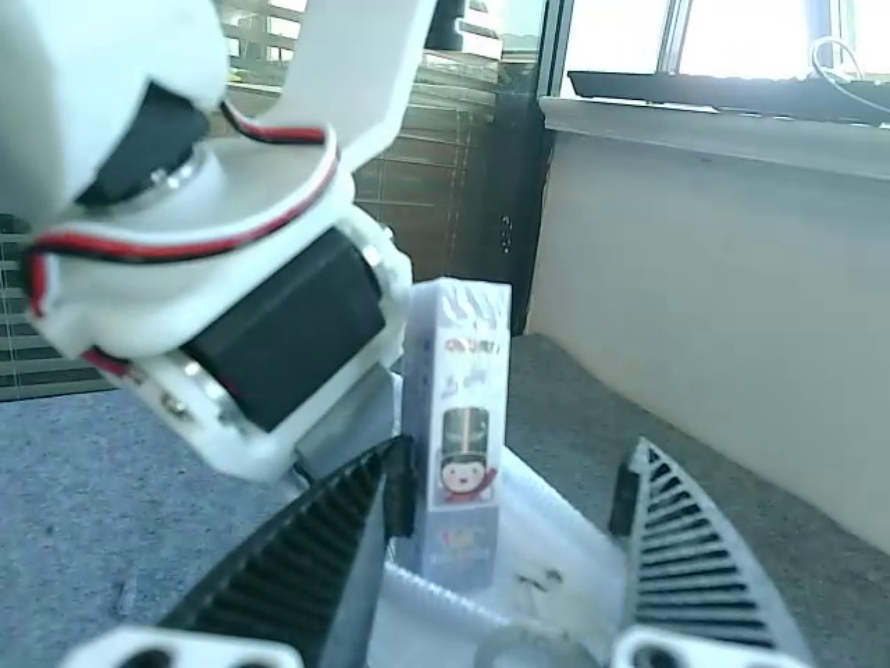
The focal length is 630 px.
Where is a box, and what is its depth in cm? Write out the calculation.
Location: (455, 365)
Edge pixels: (444, 585), (460, 280)
Span in pixels = sqrt((460 - 444)^2 + (585 - 280)^2) = 305 px
Actual span: about 6.4 cm
Depth = focal length * actual span / span in pixels = 630 * 6.4 / 305 = 13.2 cm
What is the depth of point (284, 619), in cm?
8.2
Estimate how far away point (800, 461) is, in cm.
46.7
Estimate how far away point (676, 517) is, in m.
0.099
